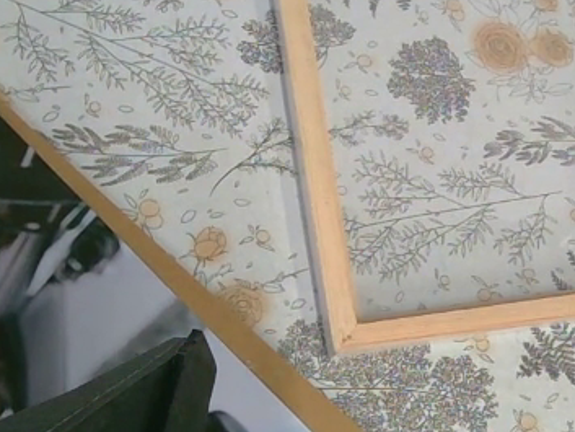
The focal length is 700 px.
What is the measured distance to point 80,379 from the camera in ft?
1.229

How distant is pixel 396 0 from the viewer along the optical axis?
47.3 centimetres

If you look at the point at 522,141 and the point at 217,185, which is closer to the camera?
the point at 217,185

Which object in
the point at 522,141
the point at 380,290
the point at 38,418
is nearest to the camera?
the point at 38,418

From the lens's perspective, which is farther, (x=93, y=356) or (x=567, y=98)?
(x=567, y=98)

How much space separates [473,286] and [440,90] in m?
0.132

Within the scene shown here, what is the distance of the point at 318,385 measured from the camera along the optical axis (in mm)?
387

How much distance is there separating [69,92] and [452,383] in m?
0.275

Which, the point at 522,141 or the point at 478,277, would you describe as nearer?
the point at 478,277

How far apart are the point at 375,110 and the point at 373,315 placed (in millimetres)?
131

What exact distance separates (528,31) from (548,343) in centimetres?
21.9

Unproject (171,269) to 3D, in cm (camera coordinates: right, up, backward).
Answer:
(-6.1, -3.0, -39.6)

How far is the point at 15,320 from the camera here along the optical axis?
38.1cm

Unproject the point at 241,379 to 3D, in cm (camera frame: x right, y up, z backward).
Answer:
(-2.3, -8.7, -38.0)

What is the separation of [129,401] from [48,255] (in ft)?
0.976

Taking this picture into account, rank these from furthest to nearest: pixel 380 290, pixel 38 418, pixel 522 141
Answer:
pixel 522 141
pixel 380 290
pixel 38 418

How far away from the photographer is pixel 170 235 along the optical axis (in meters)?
0.408

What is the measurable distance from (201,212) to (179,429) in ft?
0.931

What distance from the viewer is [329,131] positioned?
1.434 ft

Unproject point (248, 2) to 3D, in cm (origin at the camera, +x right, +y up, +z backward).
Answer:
(-2.2, 13.3, -45.9)

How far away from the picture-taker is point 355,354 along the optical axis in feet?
1.290

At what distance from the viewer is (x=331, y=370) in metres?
0.391

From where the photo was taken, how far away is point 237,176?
422 mm
